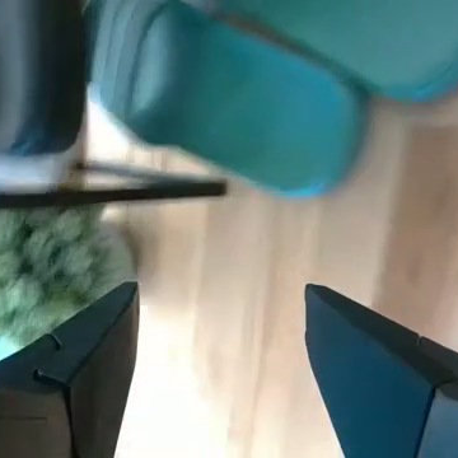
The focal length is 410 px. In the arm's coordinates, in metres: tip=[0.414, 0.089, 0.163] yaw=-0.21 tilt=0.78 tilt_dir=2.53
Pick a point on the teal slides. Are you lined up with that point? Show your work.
Teal slides: pixel (290, 76)
Spot straight below the gripper: (409, 249)
Gap right in the picture ~ -0.067 m
Gap up in the picture ~ 0.106 m
Picture right, in the arm's axes = (cos(yaw), sin(yaw)) = (cos(-0.21), sin(-0.21)) = (0.978, -0.208)
Picture up, in the arm's axes = (-sin(yaw), cos(yaw)) = (0.208, 0.978)
Move = gap right * picture right + gap up * picture up = -0.067 * (0.978, -0.208) + 0.106 * (0.208, 0.978) = (-0.043, 0.118) m
Target = tip + move = (0.414, 0.089) + (-0.043, 0.118) = (0.371, 0.207) m
Distance to move = sqrt((-0.043)**2 + 0.118**2) = 0.126 m
Lined up (within 0.02 m)? 0.126 >= 0.02, so no
